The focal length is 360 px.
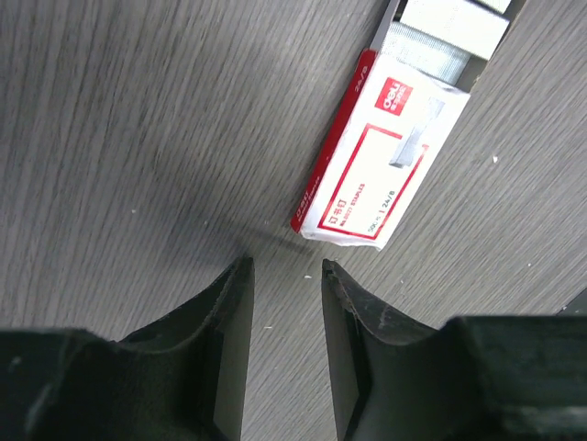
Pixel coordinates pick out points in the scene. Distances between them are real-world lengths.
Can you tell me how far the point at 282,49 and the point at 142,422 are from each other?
4.11 inches

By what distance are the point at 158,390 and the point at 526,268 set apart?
0.20 meters

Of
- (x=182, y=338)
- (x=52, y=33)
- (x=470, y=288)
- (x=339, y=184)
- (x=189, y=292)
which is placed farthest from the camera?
(x=470, y=288)

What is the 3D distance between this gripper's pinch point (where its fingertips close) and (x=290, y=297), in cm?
2.5

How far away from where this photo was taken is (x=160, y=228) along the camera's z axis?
0.14 m

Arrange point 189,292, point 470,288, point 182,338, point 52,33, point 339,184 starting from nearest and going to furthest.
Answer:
point 182,338, point 52,33, point 339,184, point 189,292, point 470,288

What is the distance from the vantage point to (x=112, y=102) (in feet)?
0.36

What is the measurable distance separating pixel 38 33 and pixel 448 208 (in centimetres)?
15.8

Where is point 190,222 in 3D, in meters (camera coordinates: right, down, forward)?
(-0.040, 0.000, 0.137)

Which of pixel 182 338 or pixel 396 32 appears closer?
pixel 182 338

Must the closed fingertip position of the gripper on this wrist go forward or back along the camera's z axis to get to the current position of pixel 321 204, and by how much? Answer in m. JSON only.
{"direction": "back", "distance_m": 0.018}

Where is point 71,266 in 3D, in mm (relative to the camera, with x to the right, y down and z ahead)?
(-85, 17, 136)

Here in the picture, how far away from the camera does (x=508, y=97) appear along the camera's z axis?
13.7 cm

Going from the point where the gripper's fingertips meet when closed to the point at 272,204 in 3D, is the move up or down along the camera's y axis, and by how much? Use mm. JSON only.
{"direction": "up", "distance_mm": 25}

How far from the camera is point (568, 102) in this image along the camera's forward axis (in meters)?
0.14

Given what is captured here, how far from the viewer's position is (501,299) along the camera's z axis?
0.20 metres

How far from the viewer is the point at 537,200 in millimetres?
169

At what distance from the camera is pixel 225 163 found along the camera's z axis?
0.13 m

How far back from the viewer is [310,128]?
127 millimetres

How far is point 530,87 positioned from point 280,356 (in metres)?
0.17

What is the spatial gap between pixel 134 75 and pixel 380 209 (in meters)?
0.10

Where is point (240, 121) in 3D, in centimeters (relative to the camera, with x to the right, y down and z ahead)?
(-1.8, -3.4, 12.1)

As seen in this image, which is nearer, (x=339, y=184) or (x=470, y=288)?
(x=339, y=184)

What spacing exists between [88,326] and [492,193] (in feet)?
0.61

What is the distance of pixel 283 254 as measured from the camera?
15.4 centimetres

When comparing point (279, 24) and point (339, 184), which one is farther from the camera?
point (339, 184)

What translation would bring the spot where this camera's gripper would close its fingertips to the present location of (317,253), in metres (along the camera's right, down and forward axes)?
(0.014, -0.005, 0.008)
